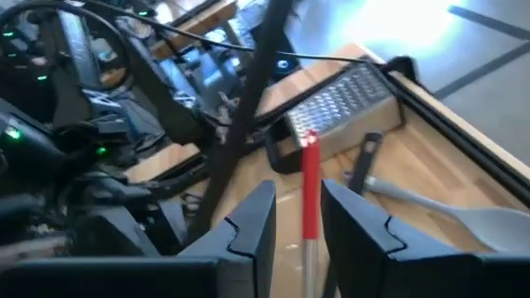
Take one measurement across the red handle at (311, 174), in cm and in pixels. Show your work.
Actual span ≈ 13.2 cm
Opposite edges: (311, 131), (311, 239)
Span in pixels = 239 - 131 = 108 px
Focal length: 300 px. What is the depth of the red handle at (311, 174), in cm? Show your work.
Distance from the camera = focal length * actual span / span in pixels = 300 * 13.2 / 108 = 36.7 cm
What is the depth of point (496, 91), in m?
1.463
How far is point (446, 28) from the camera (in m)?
1.951
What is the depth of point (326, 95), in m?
0.550
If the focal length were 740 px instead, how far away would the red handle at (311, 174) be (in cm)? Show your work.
Distance from the camera = focal length * actual span / span in pixels = 740 * 13.2 / 108 = 90.4 cm
